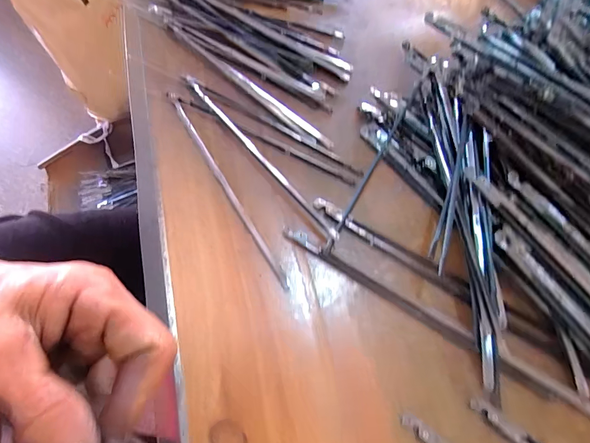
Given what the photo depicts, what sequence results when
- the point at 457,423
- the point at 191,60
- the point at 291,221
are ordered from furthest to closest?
1. the point at 191,60
2. the point at 291,221
3. the point at 457,423

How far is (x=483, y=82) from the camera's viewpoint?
0.811 ft

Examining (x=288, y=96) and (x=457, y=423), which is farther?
(x=288, y=96)

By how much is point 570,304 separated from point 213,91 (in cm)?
27.5

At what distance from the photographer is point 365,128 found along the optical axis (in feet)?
0.91

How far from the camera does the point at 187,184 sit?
0.836 feet

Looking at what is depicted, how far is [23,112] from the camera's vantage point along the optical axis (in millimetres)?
1159

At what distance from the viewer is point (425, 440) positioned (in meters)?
0.19

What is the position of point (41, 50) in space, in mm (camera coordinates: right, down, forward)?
(-868, -585, 1153)

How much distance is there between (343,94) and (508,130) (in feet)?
0.39

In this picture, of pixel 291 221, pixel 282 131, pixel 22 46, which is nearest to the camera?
pixel 291 221

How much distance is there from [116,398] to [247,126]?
0.661 ft

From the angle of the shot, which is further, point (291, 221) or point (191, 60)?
point (191, 60)

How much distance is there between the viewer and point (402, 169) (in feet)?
0.86

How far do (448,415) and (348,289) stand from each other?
8.3 cm

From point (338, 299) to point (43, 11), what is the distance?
0.81 meters

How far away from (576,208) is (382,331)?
13.5cm

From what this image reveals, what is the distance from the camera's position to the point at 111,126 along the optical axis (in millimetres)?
903

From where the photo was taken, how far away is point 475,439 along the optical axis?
7.72 inches

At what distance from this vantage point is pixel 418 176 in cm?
26.0

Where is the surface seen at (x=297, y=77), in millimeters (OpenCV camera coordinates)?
(1, -119, 299)

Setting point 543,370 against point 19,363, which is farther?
point 543,370

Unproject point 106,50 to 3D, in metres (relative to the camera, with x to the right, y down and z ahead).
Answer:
(-0.396, -0.358, 0.719)
